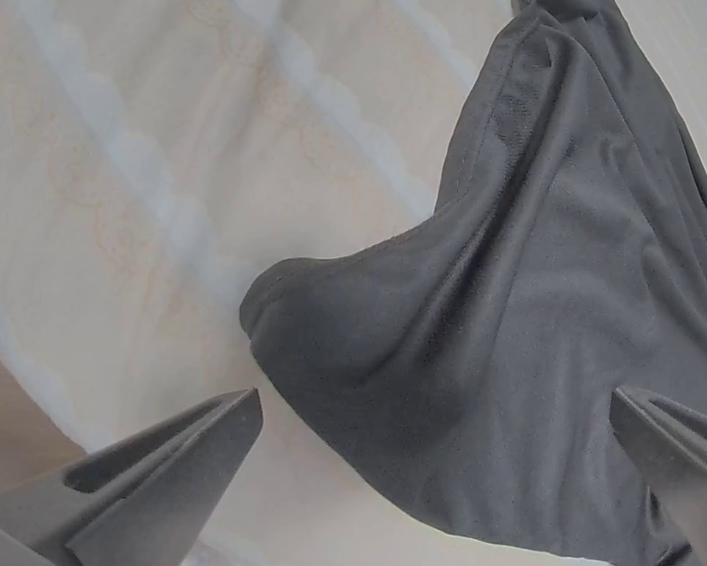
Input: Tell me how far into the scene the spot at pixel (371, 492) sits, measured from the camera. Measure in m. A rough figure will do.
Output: 0.14 meters from the camera.
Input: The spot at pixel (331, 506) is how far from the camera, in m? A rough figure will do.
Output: Maybe 0.14 meters.
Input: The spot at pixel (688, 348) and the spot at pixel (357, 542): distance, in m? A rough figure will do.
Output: They're about 0.27 meters apart.
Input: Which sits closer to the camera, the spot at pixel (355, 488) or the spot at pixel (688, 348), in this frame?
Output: The spot at pixel (355, 488), I think.
